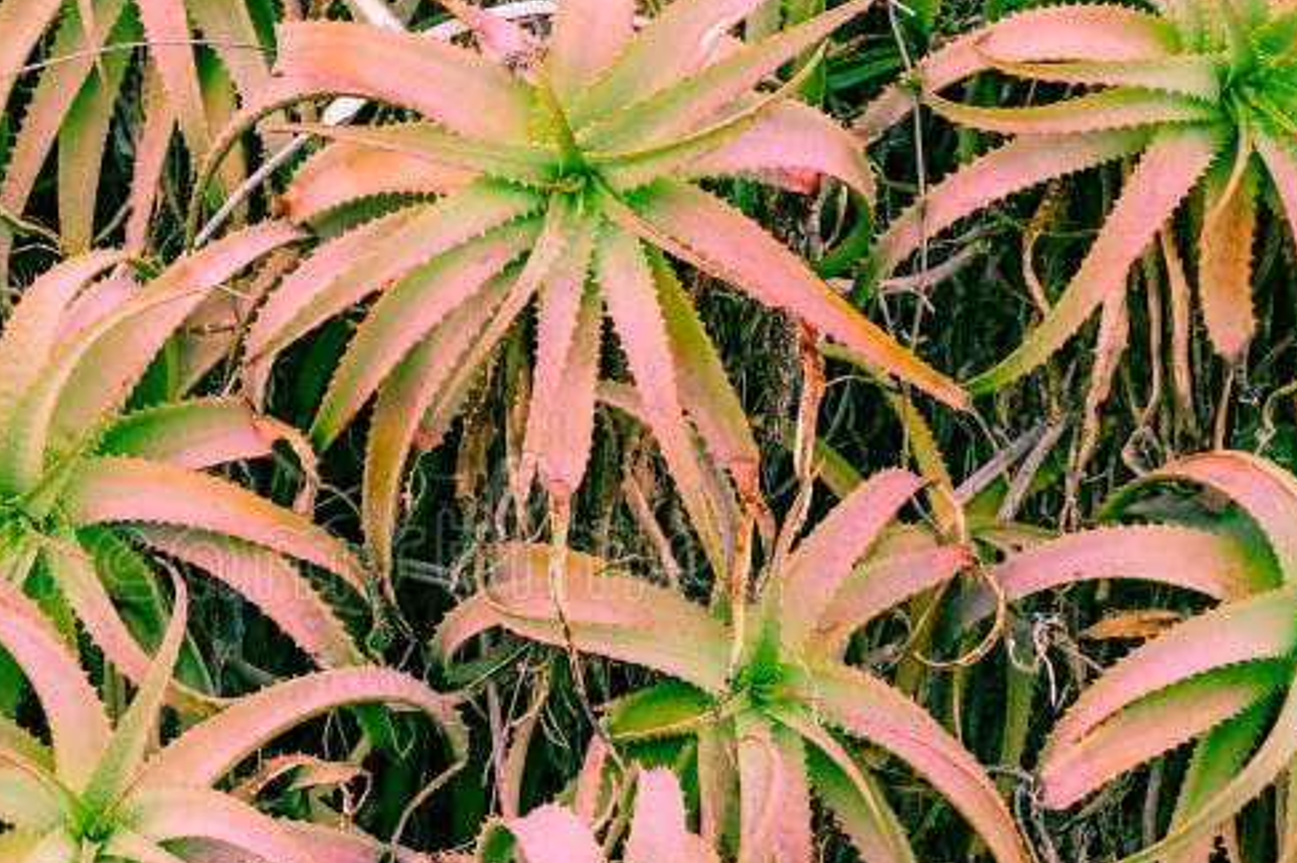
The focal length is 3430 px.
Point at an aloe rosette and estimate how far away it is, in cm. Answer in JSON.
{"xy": [563, 219], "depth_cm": 244.6}
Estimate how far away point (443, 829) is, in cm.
269.2
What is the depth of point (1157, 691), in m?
2.530
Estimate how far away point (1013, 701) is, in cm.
264.9
